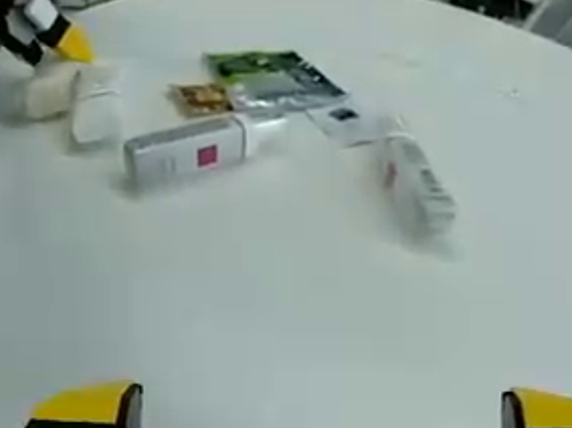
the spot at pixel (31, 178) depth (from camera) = 27.7 cm
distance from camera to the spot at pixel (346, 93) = 41.5 cm
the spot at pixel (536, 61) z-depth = 67.7 cm
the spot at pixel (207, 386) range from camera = 18.0 cm
